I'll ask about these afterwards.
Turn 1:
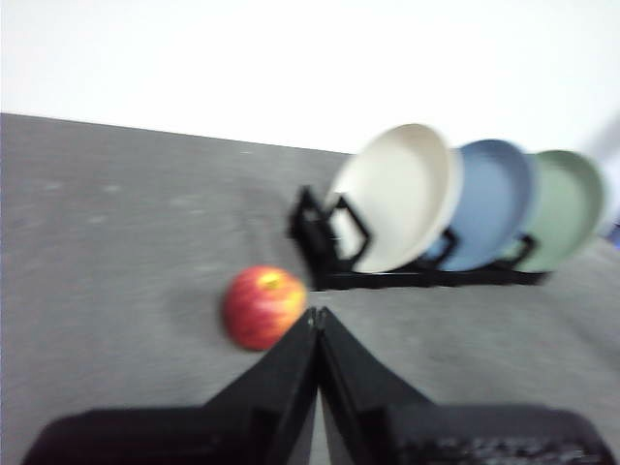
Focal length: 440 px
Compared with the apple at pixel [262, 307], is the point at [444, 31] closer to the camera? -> No
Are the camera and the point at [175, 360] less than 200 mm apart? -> No
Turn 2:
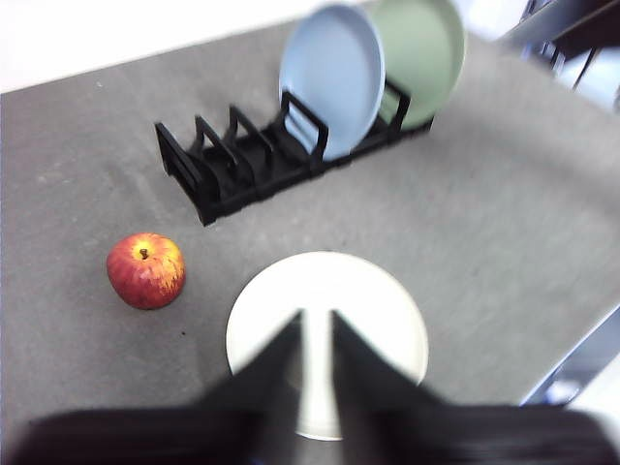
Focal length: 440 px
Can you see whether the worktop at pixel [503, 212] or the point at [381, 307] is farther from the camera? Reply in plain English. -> The worktop at pixel [503, 212], by depth.
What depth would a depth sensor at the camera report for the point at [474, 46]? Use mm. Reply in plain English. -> The camera is 918 mm from the point at [474, 46].
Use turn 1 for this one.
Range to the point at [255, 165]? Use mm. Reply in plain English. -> Approximately 750 mm.
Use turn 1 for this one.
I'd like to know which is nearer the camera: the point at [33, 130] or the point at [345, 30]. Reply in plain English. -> The point at [33, 130] is the nearer one.
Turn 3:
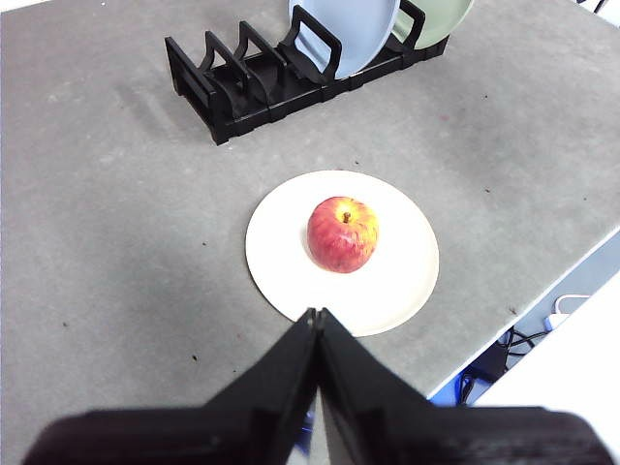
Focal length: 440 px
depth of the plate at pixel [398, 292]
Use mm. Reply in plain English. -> Approximately 454 mm.
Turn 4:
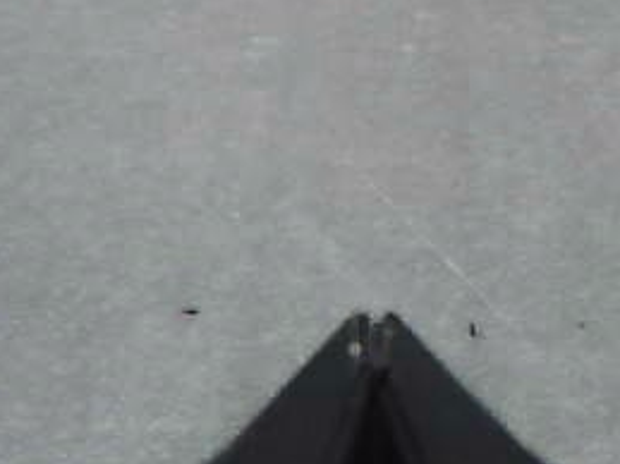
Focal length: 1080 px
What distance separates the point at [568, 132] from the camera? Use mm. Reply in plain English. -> I'd say 347 mm.
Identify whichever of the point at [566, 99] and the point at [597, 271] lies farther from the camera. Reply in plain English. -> It's the point at [566, 99].
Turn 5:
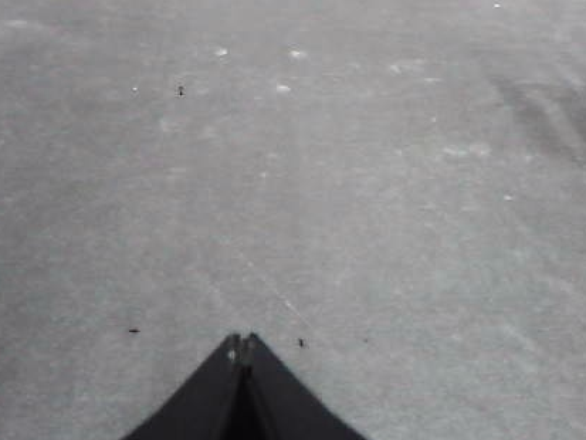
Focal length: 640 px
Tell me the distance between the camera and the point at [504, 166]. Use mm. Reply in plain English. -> Roughly 421 mm.
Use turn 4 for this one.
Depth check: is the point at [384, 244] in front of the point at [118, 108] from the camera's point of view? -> Yes
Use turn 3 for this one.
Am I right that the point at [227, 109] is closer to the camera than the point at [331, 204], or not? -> No
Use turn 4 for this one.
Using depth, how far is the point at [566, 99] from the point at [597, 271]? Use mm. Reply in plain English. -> That's roughly 84 mm.
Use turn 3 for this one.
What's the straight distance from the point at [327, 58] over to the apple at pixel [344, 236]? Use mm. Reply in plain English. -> That's roughly 303 mm.
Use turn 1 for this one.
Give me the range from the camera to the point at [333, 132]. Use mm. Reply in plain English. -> Its depth is about 886 mm.
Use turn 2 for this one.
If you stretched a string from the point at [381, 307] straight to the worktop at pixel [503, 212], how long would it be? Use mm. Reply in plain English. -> roughly 252 mm
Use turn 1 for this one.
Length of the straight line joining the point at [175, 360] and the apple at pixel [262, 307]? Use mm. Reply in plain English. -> roughly 89 mm
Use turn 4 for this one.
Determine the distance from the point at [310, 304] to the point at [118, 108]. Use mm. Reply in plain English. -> roughly 108 mm
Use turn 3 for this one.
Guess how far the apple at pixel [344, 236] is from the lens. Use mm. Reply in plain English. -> Depth: 432 mm.
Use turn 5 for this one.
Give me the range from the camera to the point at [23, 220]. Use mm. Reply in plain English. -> About 334 mm from the camera.
